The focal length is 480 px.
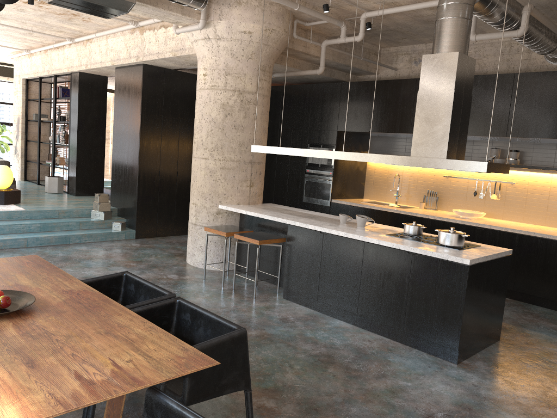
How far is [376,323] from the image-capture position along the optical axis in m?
4.84

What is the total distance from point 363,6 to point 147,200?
4780 mm

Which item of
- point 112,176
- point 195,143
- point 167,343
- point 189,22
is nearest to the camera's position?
point 167,343

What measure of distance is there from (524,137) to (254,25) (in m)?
3.86

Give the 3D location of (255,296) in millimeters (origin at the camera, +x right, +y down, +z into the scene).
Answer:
(-272, 1035, 5685)

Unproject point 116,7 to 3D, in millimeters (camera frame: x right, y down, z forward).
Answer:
(-1660, -2061, 4933)

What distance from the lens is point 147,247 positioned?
7.89 metres

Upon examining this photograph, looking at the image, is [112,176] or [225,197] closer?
[225,197]

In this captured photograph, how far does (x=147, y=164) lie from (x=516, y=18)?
236 inches

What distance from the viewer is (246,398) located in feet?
9.26

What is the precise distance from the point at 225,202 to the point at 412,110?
327 cm

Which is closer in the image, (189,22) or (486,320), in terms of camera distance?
(486,320)

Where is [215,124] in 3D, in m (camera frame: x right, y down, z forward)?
(-0.87, -1.16, 6.61)

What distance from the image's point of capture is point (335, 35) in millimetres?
7805

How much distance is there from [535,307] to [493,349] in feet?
6.57

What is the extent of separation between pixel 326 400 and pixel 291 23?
519 centimetres

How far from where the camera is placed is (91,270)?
6.32m

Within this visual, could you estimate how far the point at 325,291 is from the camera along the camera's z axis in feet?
17.3

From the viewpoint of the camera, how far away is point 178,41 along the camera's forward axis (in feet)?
23.5

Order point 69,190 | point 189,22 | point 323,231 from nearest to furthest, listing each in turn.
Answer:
point 323,231 → point 189,22 → point 69,190

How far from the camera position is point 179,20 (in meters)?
6.31

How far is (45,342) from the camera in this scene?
229 cm

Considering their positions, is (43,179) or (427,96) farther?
(43,179)
